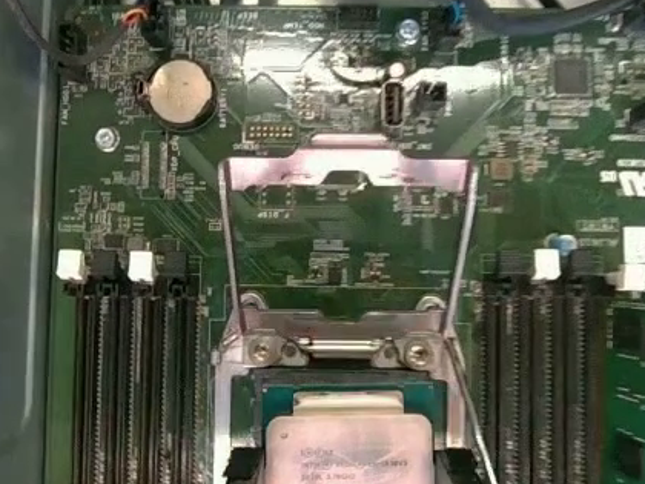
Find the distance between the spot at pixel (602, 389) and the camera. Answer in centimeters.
I'd estimate 17.9cm.
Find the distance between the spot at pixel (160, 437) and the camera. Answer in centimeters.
I'd estimate 18.4cm.
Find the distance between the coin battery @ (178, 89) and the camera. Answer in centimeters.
I'd estimate 18.6cm.
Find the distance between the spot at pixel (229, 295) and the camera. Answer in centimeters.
I'd estimate 18.5cm.
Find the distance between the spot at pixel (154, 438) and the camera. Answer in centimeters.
I'd estimate 18.4cm.
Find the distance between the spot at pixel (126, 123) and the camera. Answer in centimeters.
I'd estimate 19.1cm.
